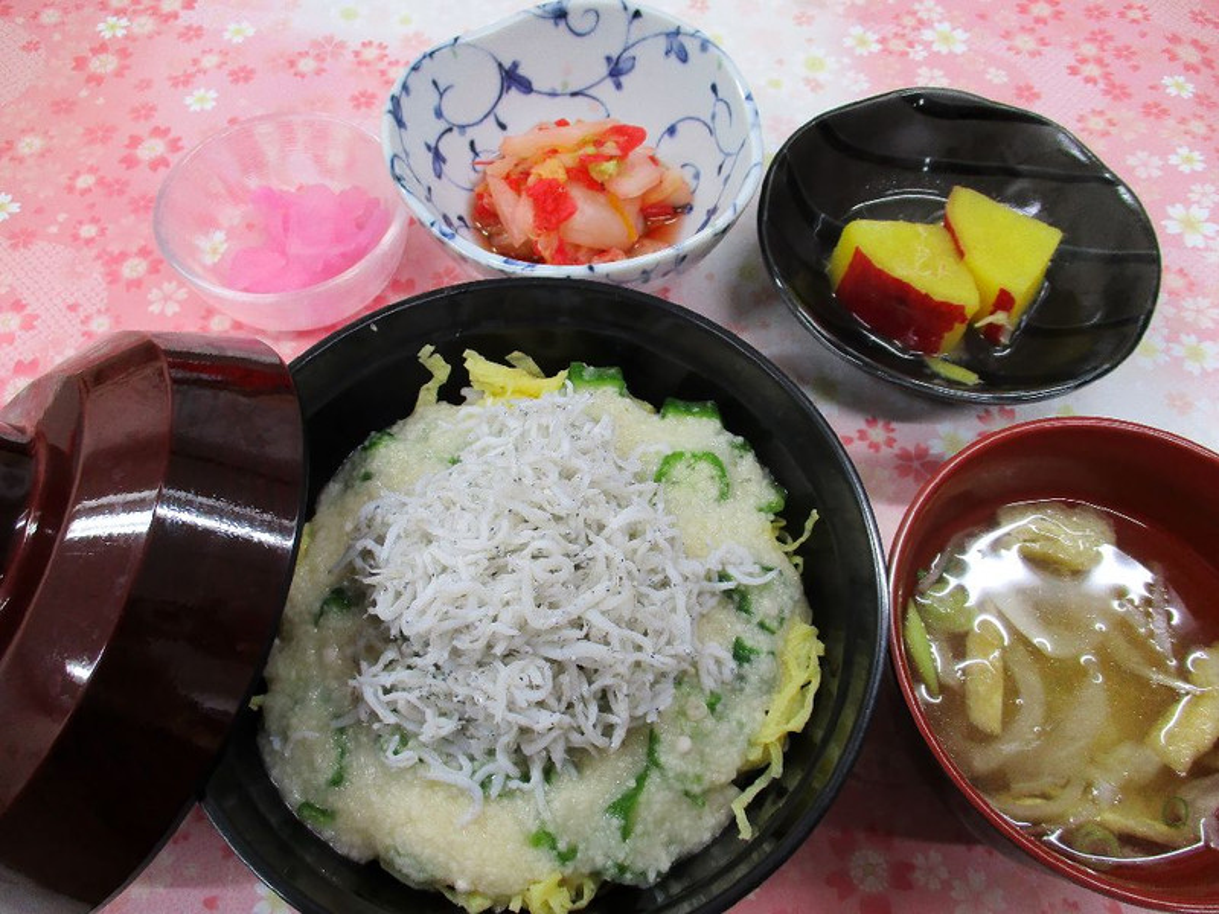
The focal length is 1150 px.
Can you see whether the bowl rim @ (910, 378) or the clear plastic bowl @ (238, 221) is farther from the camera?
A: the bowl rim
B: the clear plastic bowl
B
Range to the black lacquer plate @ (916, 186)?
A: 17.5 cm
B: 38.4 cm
B
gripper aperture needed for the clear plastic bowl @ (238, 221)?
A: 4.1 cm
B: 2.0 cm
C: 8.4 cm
C
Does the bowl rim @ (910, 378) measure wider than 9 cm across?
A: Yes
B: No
A
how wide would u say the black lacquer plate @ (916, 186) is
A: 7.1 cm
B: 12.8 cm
B
